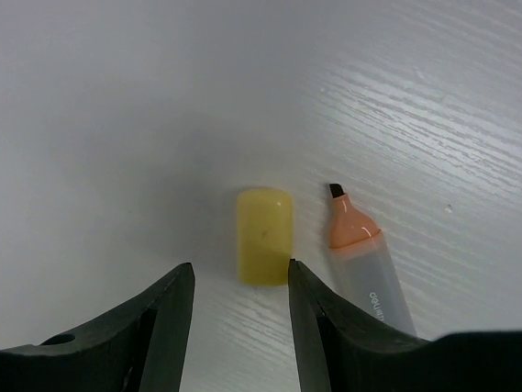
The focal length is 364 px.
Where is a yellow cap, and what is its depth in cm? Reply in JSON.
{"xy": [264, 235], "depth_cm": 15.2}
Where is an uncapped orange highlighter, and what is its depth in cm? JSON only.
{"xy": [368, 271], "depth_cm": 15.9}
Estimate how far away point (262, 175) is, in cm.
16.1
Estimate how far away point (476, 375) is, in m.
0.031
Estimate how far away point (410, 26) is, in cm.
14.3
